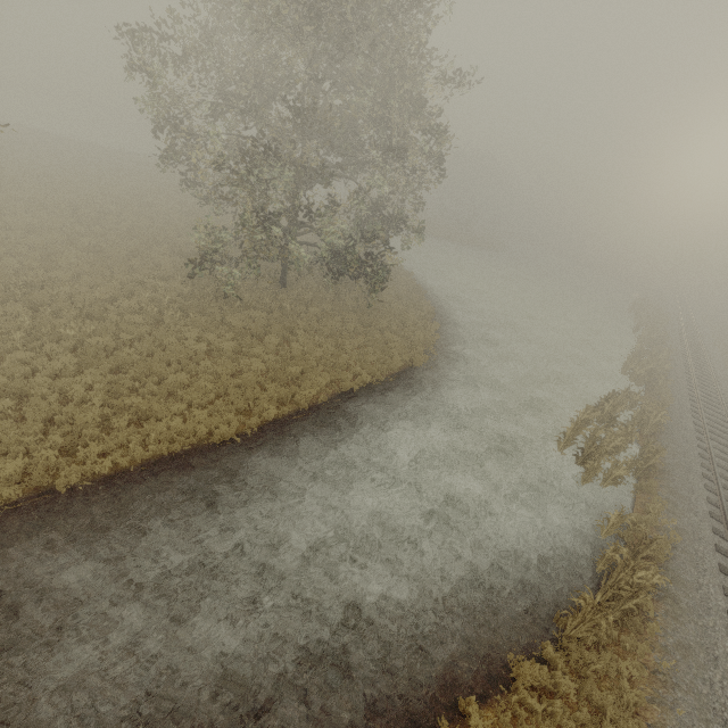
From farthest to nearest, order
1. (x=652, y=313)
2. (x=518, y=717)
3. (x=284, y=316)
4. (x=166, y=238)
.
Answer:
(x=652, y=313), (x=166, y=238), (x=284, y=316), (x=518, y=717)

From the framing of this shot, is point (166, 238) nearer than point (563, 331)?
Yes

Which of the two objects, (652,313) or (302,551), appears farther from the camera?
(652,313)

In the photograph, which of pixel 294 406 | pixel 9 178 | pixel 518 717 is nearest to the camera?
pixel 518 717

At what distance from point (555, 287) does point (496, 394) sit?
1372 inches

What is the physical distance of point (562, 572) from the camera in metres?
10.9

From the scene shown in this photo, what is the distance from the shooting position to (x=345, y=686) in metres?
7.31

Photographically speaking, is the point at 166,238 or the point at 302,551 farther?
the point at 166,238

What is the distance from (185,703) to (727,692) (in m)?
11.9

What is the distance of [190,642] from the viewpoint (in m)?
7.26

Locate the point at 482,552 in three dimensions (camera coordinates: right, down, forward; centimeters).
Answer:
(353, 560, 1082)

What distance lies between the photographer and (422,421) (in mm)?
15367

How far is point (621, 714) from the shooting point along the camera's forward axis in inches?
305

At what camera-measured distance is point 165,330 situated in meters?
15.0

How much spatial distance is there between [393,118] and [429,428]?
13.6m

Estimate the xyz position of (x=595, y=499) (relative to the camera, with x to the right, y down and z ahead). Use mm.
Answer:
(8983, 5275, 14125)

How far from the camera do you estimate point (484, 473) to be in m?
13.8

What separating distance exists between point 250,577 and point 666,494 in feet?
52.3

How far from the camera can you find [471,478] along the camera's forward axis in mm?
13383

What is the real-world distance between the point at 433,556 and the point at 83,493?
30.5 ft
